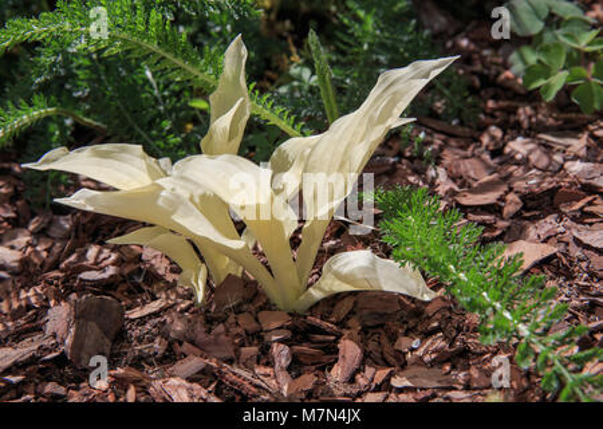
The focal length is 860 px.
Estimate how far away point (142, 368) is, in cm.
52.1
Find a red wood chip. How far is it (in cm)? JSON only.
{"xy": [347, 361], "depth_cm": 51.4}
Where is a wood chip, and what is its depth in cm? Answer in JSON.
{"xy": [421, 378], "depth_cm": 50.0}
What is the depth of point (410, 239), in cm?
48.8
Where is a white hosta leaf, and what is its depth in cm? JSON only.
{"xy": [354, 149], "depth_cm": 49.4}
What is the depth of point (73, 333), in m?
0.530
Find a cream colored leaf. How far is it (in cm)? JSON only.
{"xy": [363, 279], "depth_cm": 49.4}
